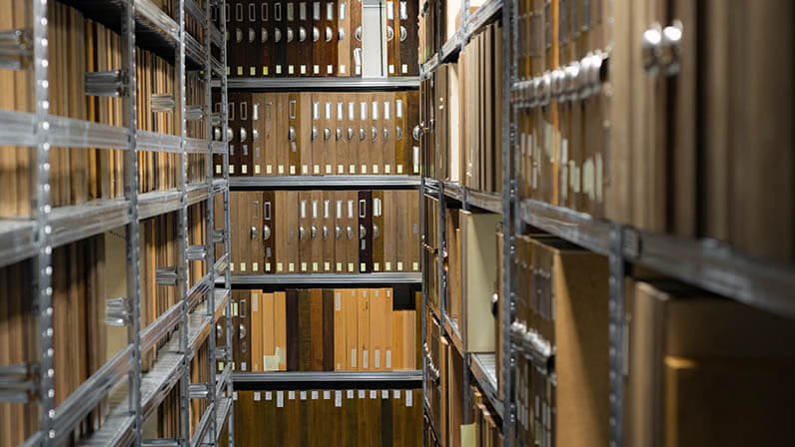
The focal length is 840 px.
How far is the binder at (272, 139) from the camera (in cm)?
397.9
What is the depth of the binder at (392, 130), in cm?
397.1
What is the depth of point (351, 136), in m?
3.969
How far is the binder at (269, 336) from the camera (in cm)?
398.2
